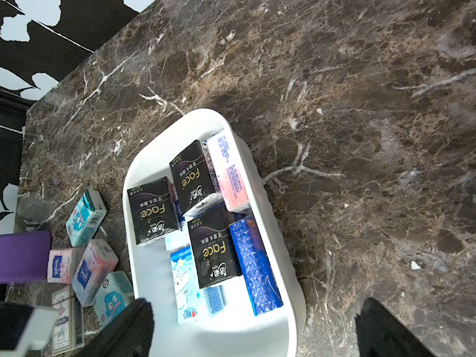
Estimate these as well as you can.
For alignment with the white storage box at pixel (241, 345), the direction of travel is left.
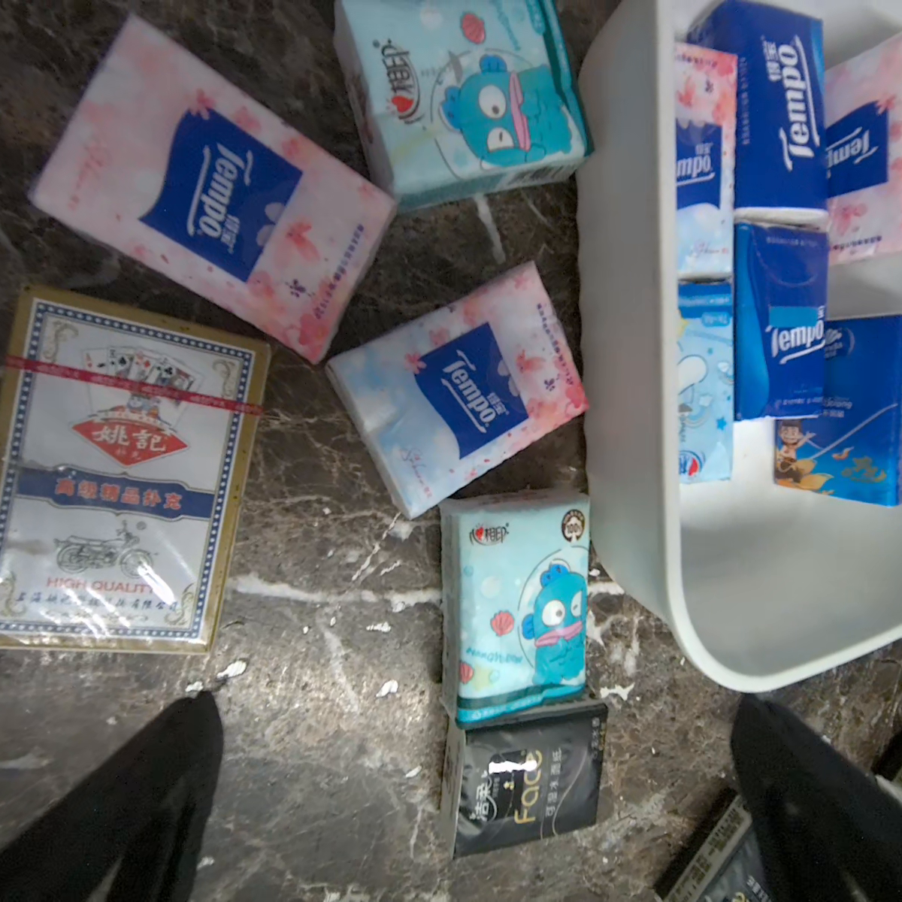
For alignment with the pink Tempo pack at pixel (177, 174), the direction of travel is left.
